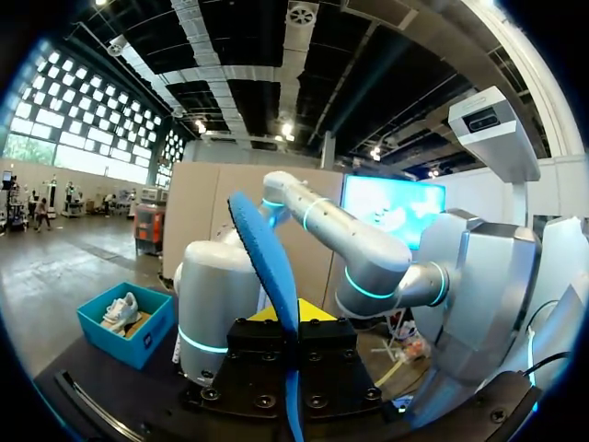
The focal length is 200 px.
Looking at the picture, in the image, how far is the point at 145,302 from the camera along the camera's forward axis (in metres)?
0.671

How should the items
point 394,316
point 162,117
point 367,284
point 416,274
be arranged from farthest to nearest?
point 162,117, point 394,316, point 416,274, point 367,284

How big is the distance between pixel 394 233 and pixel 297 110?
17.112 feet

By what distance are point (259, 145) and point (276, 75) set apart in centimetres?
374.6

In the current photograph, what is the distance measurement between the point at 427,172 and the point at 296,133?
16.828ft

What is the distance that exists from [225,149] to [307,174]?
6.397 meters

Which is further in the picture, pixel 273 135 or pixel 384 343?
pixel 273 135

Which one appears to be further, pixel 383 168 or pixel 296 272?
pixel 383 168

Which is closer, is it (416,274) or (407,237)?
(416,274)

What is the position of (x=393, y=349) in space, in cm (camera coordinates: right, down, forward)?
(116.1, 143.3, 169.7)

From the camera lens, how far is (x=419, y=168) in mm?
5948

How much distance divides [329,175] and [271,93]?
4142 mm

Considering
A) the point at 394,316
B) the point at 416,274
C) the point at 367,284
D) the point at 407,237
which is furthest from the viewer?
the point at 394,316

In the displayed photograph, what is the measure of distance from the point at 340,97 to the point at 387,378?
18.709ft

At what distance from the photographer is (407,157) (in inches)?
229.27

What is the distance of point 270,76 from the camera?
3.679m

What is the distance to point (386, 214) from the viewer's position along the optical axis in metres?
1.745

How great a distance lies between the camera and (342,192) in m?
2.140

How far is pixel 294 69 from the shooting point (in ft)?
11.003

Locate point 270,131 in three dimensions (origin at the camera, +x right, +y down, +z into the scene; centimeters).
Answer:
(-85.7, -351.7, 663.2)

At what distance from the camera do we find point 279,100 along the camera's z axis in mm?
4840

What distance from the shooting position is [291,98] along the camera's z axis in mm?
4599

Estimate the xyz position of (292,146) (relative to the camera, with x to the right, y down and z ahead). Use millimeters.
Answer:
(-35, -2998, 7006)
